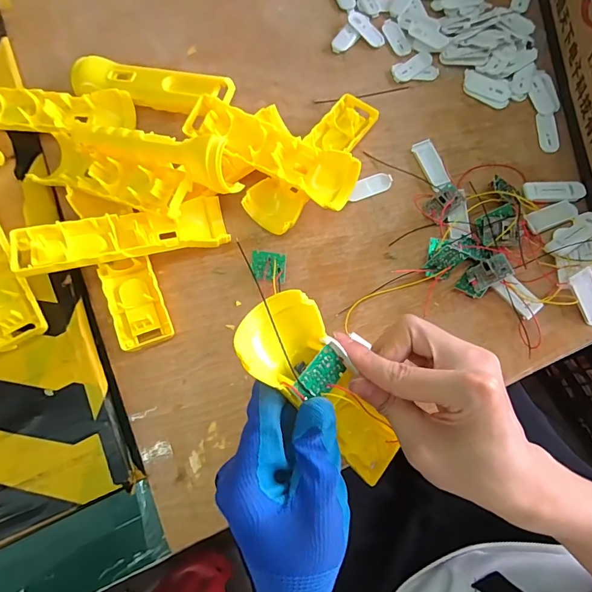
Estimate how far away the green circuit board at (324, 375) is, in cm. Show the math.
Endpoints: (339, 355), (303, 397)
True size ≈ 3.3 cm
Size in pixels = √((339 - 303)² + (397 - 355)²) = 55 px
Focal length ≈ 410 px
Depth = focal length × true size / size in pixels = 410 × 3.3 / 55 = 24.6 cm
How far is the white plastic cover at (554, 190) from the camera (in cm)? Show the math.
Endpoints: (522, 192), (586, 191)
True size ≈ 6.2 cm
Size in pixels = √((586 - 522)² + (192 - 191)²) = 64 px
Depth = focal length × true size / size in pixels = 410 × 6.2 / 64 = 39.7 cm
